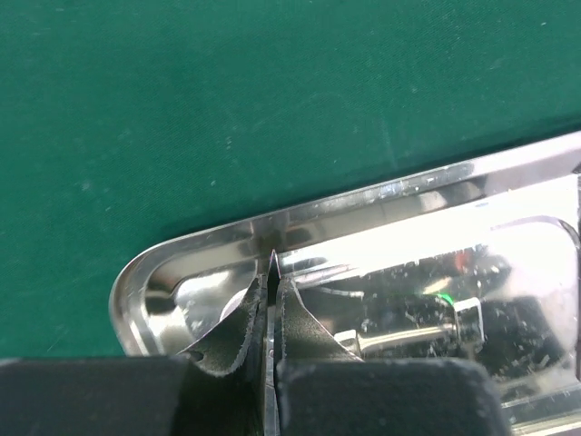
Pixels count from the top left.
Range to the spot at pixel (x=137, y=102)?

13.2 cm

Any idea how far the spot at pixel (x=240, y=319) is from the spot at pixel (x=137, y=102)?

9.1 cm

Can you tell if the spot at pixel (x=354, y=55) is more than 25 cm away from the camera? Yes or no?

No

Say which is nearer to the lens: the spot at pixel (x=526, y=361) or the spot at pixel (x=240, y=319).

The spot at pixel (x=240, y=319)

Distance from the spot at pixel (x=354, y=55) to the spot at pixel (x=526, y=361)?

16.5 cm

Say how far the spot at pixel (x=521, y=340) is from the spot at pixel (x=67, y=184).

21.4 cm

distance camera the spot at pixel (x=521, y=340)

16.8 cm

